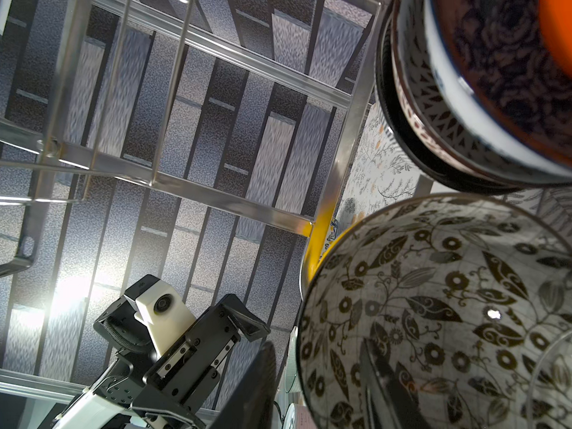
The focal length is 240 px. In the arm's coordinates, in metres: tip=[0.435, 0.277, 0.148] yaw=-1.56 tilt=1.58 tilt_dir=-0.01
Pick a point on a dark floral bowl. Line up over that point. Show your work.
Dark floral bowl: at (451, 279)
Spot straight below the gripper: (506, 408)
Error right in the picture ~ 0.027 m, after correcting for the viewing angle (in raw pixels, the point is left of the landing spot)
Error up in the picture ~ 0.042 m
Picture right, in the arm's axes = (cos(yaw), sin(yaw)) = (cos(-1.56), sin(-1.56)) = (0.011, -1.000)
Picture up, in the arm's axes = (-sin(yaw), cos(yaw)) = (1.000, 0.011)
Move = error right * picture right + error up * picture up = 0.027 * (0.011, -1.000) + 0.042 * (1.000, 0.011) = (0.042, -0.027) m
New position = tip + move = (0.435, 0.277) + (0.042, -0.027) = (0.477, 0.250) m
Length of the move = sqrt(0.042**2 + (-0.027)**2) = 0.050 m
Already lined up (within 0.02 m)? 0.050 >= 0.02, so no
